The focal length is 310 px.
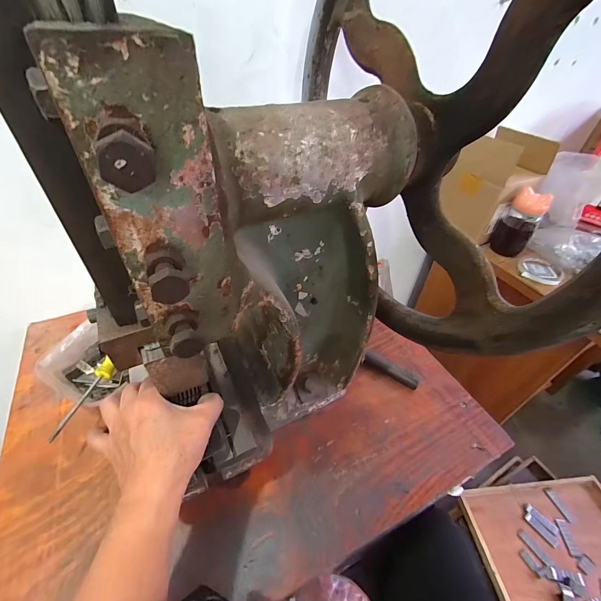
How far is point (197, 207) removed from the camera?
0.484 ft

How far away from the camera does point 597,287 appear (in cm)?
18.6

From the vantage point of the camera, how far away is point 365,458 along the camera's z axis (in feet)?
1.257

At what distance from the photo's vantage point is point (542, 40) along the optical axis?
186 millimetres

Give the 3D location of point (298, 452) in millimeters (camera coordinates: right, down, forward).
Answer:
(-3, 194, 390)

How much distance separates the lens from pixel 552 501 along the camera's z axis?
0.856m

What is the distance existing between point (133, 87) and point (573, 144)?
1.389 meters

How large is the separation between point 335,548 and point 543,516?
0.853 metres

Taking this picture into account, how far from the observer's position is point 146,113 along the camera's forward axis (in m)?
0.115

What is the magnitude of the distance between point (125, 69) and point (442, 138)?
24.2 cm

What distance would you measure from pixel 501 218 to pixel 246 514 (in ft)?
2.580

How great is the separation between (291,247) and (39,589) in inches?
15.94

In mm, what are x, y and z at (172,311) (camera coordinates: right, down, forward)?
(-75, 6, 179)

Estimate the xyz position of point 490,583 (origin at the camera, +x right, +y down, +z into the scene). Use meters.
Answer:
(0.455, 0.679, 0.733)

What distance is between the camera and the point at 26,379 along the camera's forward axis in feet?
1.467

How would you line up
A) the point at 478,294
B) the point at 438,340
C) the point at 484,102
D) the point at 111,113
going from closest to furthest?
the point at 111,113
the point at 484,102
the point at 478,294
the point at 438,340

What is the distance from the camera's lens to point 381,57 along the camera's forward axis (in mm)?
293

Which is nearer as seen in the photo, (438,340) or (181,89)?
(181,89)

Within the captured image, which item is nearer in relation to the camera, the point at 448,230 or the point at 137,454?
the point at 137,454

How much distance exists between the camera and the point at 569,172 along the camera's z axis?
795 millimetres

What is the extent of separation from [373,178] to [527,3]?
13.0 cm

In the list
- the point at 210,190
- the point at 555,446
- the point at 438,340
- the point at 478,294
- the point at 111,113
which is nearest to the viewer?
the point at 111,113

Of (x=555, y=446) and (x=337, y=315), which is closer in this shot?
(x=337, y=315)
